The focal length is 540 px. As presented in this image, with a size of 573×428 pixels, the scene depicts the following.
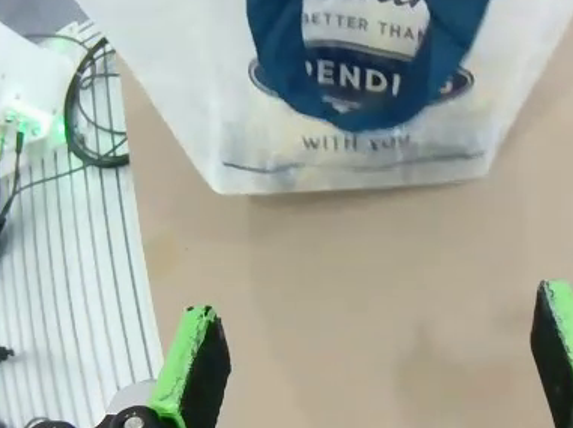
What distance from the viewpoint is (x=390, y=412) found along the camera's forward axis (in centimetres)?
43.3

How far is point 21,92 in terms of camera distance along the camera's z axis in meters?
0.705

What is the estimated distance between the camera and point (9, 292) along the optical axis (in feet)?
2.479

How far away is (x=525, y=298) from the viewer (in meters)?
0.414
